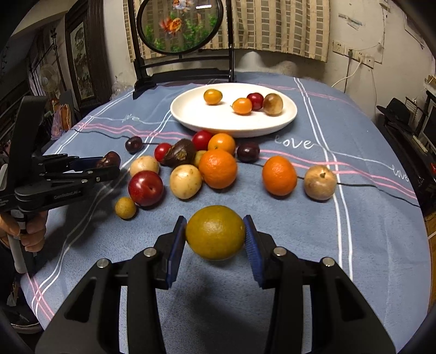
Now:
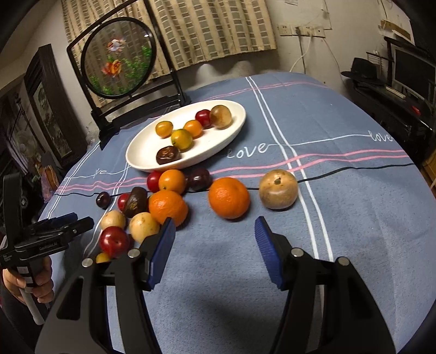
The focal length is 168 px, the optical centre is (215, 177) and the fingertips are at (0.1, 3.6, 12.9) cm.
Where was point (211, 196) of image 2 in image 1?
[267, 168]
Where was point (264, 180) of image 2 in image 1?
[312, 170]
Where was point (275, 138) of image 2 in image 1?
[318, 140]
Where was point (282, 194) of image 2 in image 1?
[326, 186]
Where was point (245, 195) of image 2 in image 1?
[295, 177]
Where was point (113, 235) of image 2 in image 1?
[148, 180]
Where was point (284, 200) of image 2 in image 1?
[326, 192]
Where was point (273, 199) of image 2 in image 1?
[318, 188]
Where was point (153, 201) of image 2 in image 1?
[208, 156]
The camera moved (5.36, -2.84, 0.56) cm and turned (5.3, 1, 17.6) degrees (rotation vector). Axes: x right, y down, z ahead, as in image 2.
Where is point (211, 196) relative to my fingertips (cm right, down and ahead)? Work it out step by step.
Match in image 1: (267, 168)
Lens distortion: small
With the camera's turn undone = (267, 168) rotated by (-5.3, -1, -17.6) degrees = (261, 169)
Shift in x = 261 - 211 = 50 px
Pixels from centre = 261 - 215 = 46 px
Depth = (focal length * move right - pixels from centre * move ahead) / shift = (168 * 5.36 - 46 * 0.56) / 50 = (900.48 - 25.76) / 50 = 874.72 / 50 = 17.5 cm
Right of the camera = (x - centre x) * depth / focal length = (211 - 215) * 17.5 / 168 = -0.4 cm
Down from the camera = (y - centre y) * depth / focal length = (196 - 177) * 17.5 / 168 = 2.0 cm
From the fingertips = (right, down, depth) - fingertips = (-0.4, 2.0, 17.5) - (0.1, 3.6, 12.9) = (-0.5, -1.6, 4.6) cm
Would the fingertips close on that exact spot? no
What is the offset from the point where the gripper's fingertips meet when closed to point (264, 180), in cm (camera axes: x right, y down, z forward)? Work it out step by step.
Match in image 1: (312, 170)
Lens distortion: too large to triangulate
Depth ≈ 17.3 cm
Right of the camera = (x - centre x) * depth / focal length = (264 - 215) * 17.3 / 168 = 5.0 cm
Down from the camera = (y - centre y) * depth / focal length = (180 - 177) * 17.3 / 168 = 0.3 cm
From the fingertips = (right, down, depth) - fingertips = (5.0, 0.3, 17.3) - (0.1, 3.6, 12.9) = (4.9, -3.3, 4.4) cm
Would the fingertips close on that exact spot? no
